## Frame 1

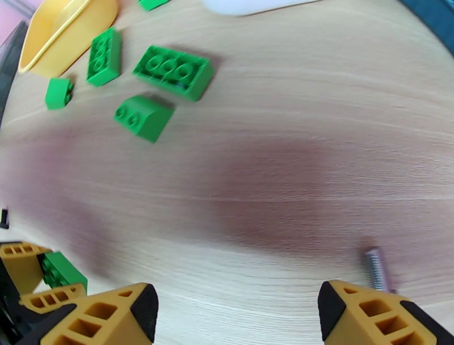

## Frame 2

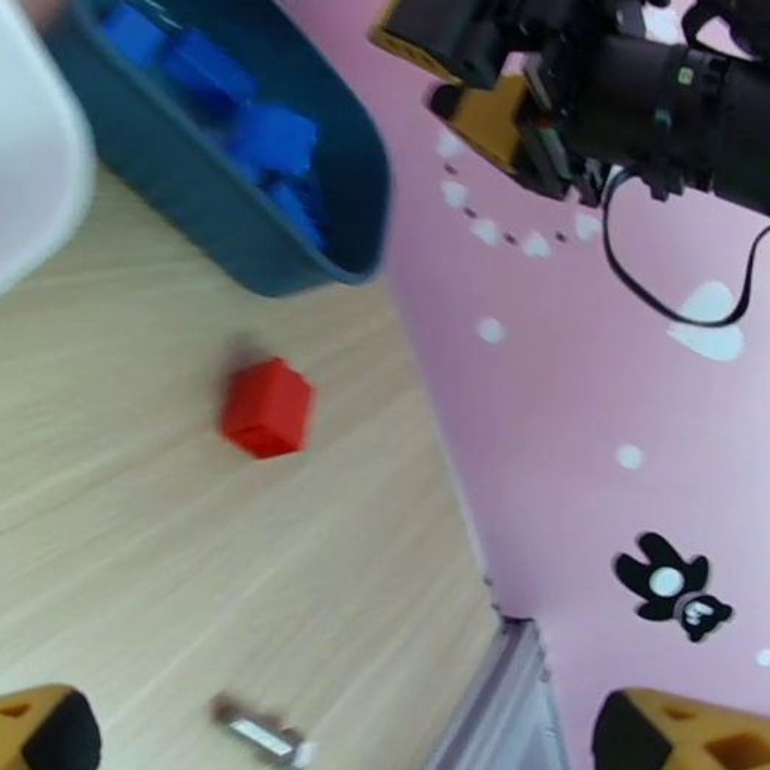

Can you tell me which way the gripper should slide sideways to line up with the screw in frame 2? left
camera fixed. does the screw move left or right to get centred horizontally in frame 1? left
